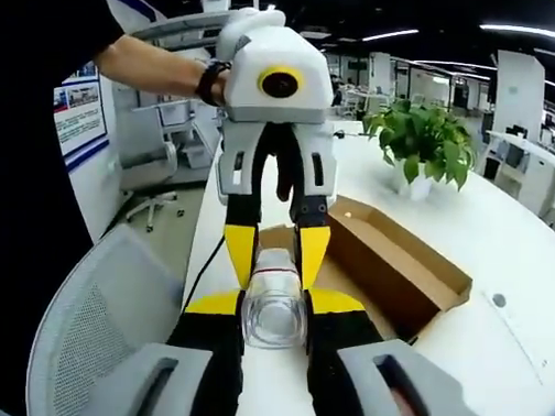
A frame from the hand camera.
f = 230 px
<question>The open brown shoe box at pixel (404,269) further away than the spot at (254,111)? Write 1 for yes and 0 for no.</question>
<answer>1</answer>
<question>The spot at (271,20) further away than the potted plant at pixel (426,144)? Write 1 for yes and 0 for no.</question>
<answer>0</answer>
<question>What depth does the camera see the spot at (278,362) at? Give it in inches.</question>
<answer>Approximately 11.0 inches.</answer>
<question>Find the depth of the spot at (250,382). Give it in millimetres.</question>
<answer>It's about 252 millimetres away.</answer>
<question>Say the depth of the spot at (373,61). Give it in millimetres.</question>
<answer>4839 millimetres.</answer>
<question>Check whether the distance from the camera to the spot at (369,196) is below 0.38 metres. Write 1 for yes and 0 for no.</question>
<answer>0</answer>
